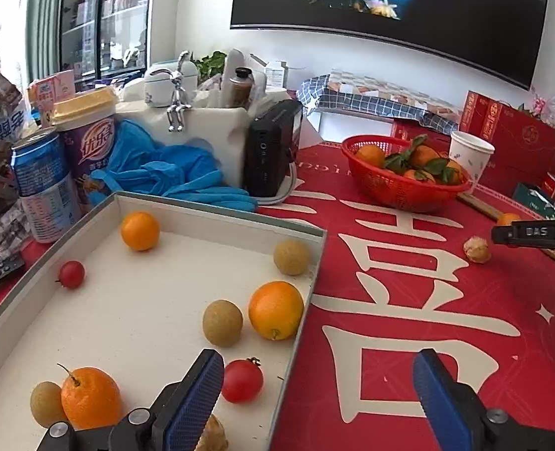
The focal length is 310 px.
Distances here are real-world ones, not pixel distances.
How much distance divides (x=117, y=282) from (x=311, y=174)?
0.28 metres

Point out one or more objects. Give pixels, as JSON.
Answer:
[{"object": "can", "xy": [46, 184]}, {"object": "grey tray", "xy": [306, 288]}]

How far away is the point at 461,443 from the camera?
0.05 m

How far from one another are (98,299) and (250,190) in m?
0.19

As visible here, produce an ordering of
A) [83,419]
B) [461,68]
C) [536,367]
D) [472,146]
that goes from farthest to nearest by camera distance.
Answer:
[461,68], [472,146], [536,367], [83,419]

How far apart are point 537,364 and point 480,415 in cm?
18.9

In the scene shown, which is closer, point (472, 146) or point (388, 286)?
point (388, 286)

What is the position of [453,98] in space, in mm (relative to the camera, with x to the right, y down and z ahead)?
(1054, -845, 1576)

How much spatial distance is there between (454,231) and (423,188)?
0.236ft

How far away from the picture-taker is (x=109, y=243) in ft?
0.85

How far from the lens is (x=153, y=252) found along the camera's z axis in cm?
25.0

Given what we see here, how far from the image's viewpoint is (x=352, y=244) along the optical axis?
277 mm

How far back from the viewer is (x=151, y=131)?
31.0cm

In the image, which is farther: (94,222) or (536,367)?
(94,222)

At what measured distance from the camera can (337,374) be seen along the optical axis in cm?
16.5

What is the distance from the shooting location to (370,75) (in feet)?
5.45

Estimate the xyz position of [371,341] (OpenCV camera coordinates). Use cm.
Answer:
(6.2, 7.7, 18.6)

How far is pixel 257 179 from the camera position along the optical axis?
0.33 metres
